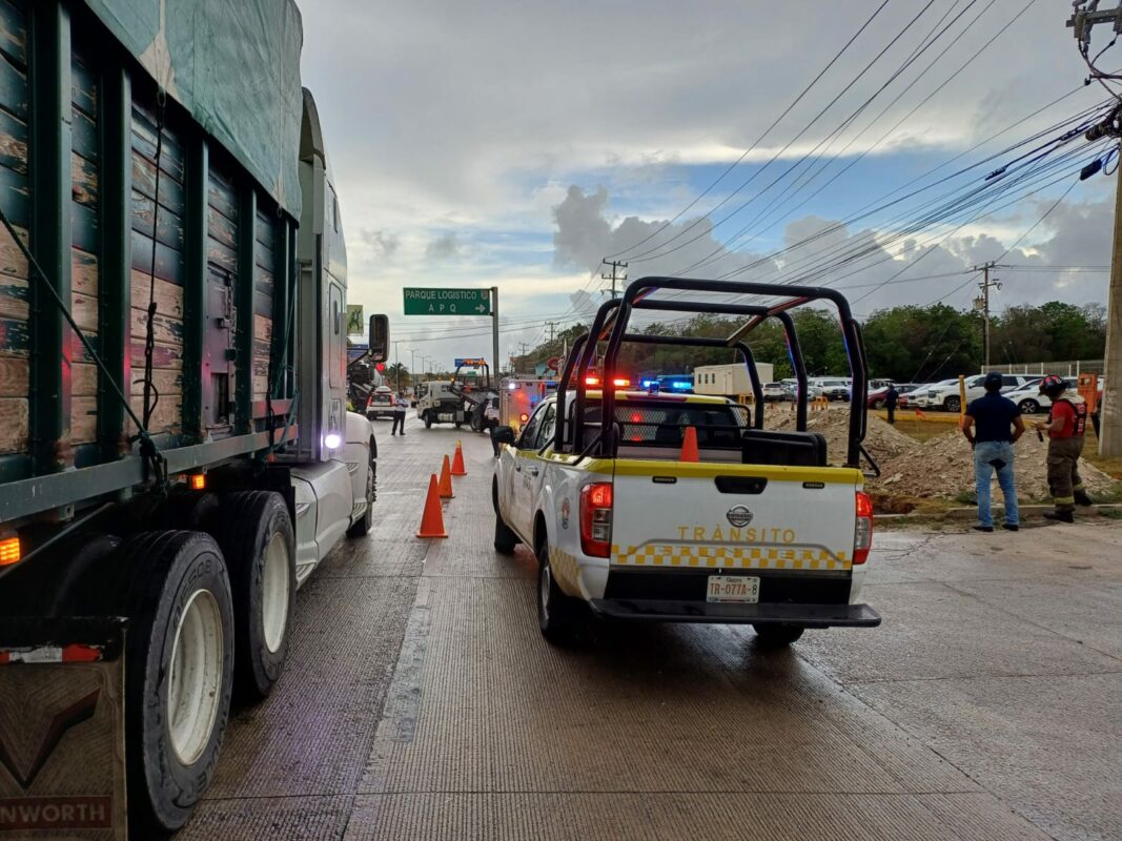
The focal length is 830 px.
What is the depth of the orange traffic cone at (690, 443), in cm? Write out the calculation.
Opposite edges: (690, 425), (690, 462)
Actual size ≈ 26.8 cm
Size in the image = 462 - 425 = 37 px
Depth = focal length * actual size / size in the image = 830 * 26.8 / 37 = 601.2 cm
